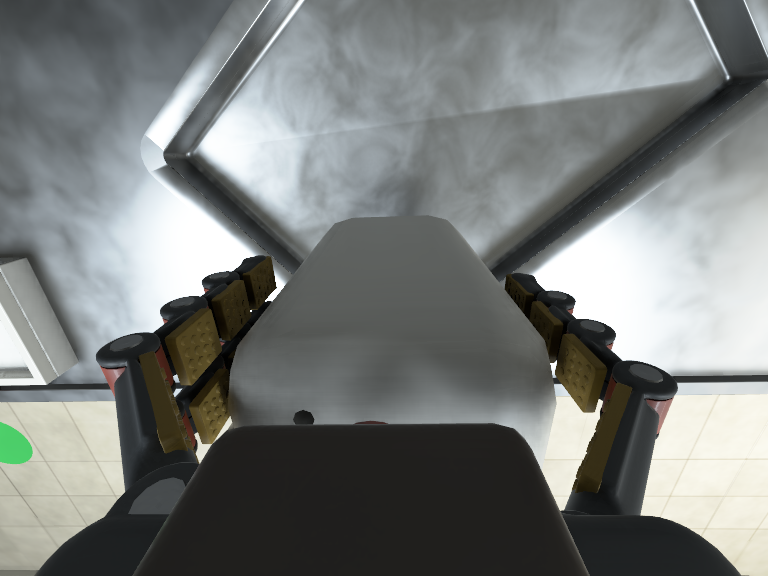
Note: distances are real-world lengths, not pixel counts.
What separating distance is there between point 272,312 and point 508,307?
85 mm

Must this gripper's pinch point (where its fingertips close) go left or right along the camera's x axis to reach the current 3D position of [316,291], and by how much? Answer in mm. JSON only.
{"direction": "left", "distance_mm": 29}

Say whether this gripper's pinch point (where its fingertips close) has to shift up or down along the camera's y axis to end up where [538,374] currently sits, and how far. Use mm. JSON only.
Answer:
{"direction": "down", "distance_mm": 22}

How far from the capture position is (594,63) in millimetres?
328

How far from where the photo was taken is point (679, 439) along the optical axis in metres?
1.69

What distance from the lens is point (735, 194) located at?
37.8cm

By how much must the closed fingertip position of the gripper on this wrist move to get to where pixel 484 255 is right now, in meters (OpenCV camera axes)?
(0.124, -0.045, 0.242)

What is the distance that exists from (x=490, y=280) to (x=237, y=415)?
109 millimetres

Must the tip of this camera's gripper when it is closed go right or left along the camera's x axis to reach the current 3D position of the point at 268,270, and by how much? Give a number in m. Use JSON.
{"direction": "left", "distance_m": 0.061}

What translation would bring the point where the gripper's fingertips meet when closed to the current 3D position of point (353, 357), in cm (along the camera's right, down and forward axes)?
(-1.2, 1.7, -7.0)

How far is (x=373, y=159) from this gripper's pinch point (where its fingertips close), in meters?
0.25

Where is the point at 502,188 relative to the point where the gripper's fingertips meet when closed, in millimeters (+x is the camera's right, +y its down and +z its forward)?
(135, -120, 209)

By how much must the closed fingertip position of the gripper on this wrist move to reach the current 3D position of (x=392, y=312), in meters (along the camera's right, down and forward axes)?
(0.000, 0.004, -0.059)

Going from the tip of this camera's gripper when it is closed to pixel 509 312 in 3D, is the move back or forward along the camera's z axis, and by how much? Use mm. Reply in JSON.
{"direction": "back", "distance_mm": 57}

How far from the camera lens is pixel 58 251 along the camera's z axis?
42.8 centimetres

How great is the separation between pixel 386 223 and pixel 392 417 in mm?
164

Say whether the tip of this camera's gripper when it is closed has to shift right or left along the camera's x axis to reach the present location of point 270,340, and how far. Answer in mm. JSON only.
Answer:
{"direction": "left", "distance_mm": 40}

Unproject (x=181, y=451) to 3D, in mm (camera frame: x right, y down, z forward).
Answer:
(-41, 33, 65)

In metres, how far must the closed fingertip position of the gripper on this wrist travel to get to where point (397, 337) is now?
0.07

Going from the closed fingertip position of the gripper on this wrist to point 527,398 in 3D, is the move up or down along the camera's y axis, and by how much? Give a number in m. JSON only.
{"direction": "down", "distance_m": 0.028}
